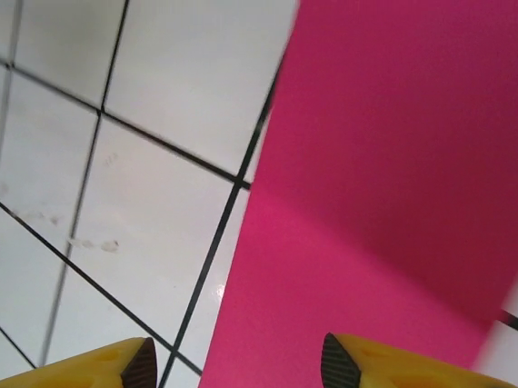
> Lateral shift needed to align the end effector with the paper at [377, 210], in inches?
The lateral shift required before the jaws line up with the paper at [377, 210] is 2.1 in to the right.
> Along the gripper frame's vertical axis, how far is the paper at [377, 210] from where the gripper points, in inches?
The TCP, moving up or down in the tool frame to center on the paper at [377, 210], needs to go 0.7 in up.
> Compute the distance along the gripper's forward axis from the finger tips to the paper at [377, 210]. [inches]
Projected onto the approach axis, the distance from the fingertips to the paper at [377, 210] comes to 2.1 in.
